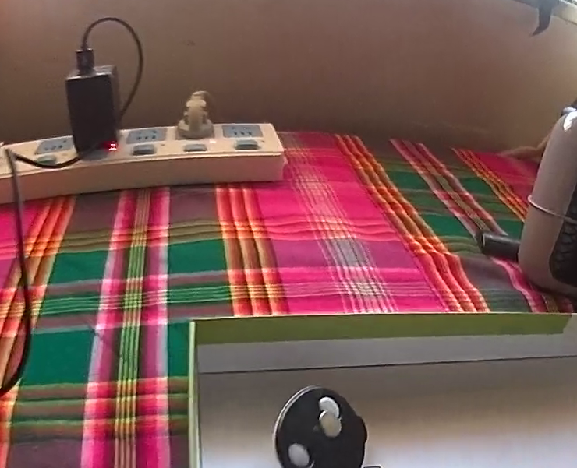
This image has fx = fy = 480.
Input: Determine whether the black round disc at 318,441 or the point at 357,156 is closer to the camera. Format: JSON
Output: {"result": "black round disc at 318,441"}
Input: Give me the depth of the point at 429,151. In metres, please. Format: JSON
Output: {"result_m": 0.514}
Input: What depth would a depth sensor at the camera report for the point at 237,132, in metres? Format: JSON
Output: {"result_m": 0.417}
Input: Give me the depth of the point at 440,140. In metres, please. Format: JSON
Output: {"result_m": 0.554}
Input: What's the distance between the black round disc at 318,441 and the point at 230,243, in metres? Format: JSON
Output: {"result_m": 0.166}
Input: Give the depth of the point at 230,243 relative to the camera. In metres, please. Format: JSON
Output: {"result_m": 0.310}
